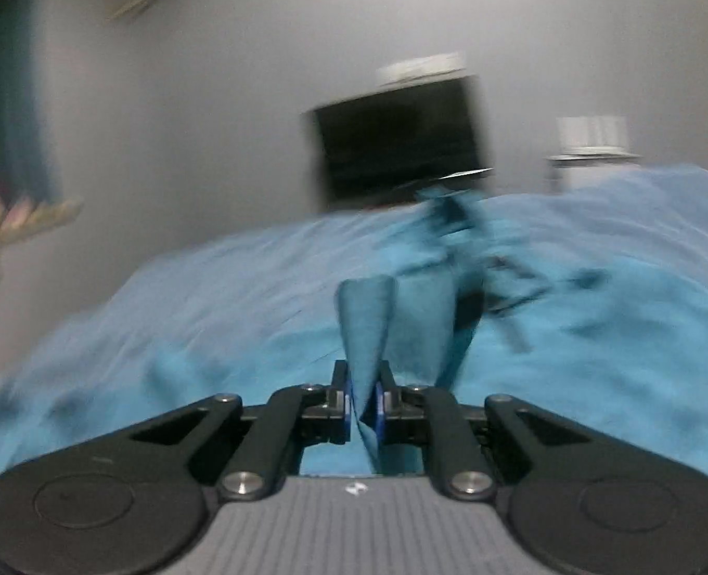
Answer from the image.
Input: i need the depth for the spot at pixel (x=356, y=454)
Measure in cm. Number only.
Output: 26.6
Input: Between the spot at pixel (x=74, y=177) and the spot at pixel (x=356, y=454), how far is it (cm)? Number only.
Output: 213.1
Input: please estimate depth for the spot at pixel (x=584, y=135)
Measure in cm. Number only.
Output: 141.8
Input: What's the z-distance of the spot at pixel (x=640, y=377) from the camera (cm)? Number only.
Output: 25.9
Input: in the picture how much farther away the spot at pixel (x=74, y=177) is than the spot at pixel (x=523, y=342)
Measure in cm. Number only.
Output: 126.4
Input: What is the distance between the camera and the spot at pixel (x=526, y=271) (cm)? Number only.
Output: 44.8
